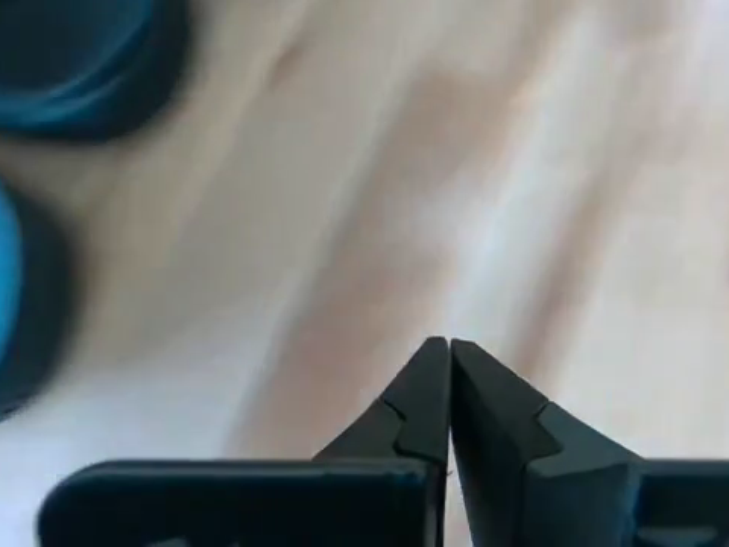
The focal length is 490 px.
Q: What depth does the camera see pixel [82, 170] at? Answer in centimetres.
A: 15.9 centimetres
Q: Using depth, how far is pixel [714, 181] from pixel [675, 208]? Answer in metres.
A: 0.019 metres
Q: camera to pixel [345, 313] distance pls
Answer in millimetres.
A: 153 millimetres
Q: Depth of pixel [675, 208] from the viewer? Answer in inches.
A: 6.3 inches
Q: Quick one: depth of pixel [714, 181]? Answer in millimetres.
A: 162 millimetres
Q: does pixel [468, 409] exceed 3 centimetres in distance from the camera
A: yes
